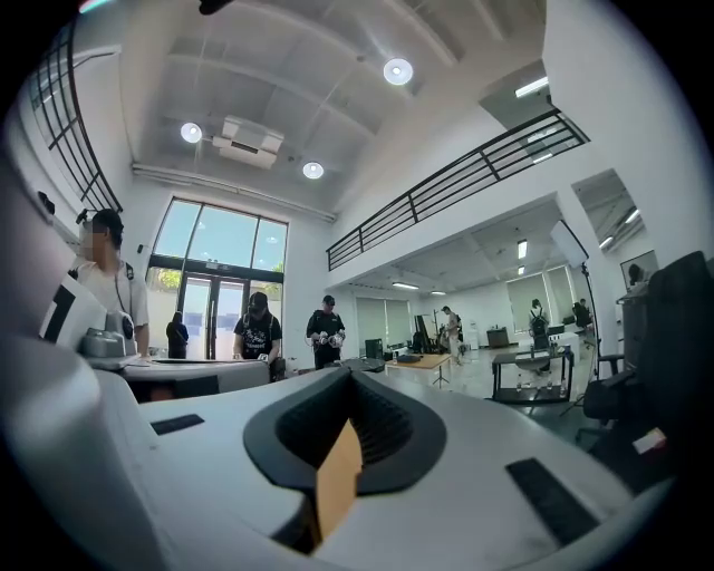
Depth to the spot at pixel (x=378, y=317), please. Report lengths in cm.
462.7 centimeters or so.

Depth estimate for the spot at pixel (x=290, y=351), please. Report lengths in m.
Estimated at 2.995 meters.

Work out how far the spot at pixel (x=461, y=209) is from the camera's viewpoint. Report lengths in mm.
That's 1603 millimeters.

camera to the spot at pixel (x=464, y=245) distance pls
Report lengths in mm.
The spot at pixel (x=464, y=245) sits about 2260 millimeters away.

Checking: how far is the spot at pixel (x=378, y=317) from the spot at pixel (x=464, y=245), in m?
Just about 2.977 meters.

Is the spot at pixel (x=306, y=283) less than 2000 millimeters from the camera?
no

